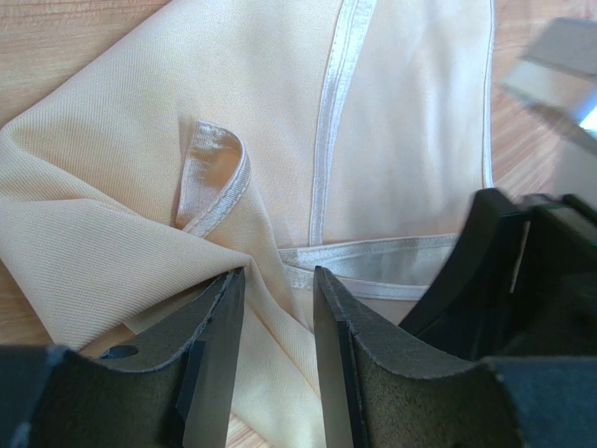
Give me the range from the camera to the surface at (37, 118).
(a) 10.7cm
(b) 6.6cm
Answer: a
Give me the range from the camera to the surface at (337, 209).
(a) 35.6cm
(b) 19.1cm
Answer: b
Give me the range from the camera to the surface at (419, 38).
(a) 45.4cm
(b) 22.3cm
Answer: b
Give me the range from the camera to the surface at (375, 154).
(a) 9.8cm
(b) 20.6cm
Answer: b
